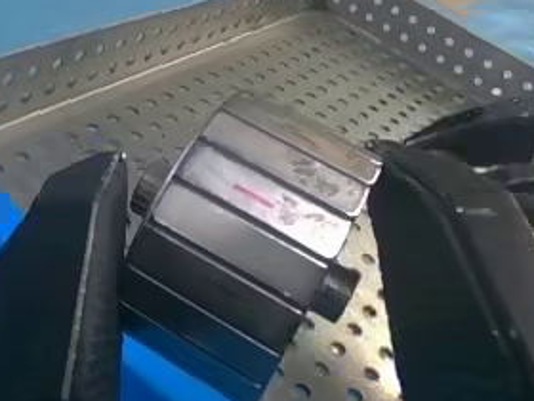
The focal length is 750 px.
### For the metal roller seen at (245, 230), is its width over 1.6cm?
Yes

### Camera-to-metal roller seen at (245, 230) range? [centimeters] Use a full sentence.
From where the picture was taken, the metal roller seen at (245, 230) is about 8.6cm away.

